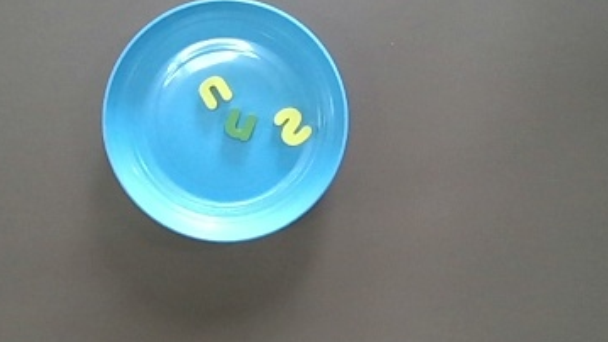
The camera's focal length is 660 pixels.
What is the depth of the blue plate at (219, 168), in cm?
53.5
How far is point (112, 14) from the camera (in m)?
0.544
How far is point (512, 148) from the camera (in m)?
0.560
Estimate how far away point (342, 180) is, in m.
0.559
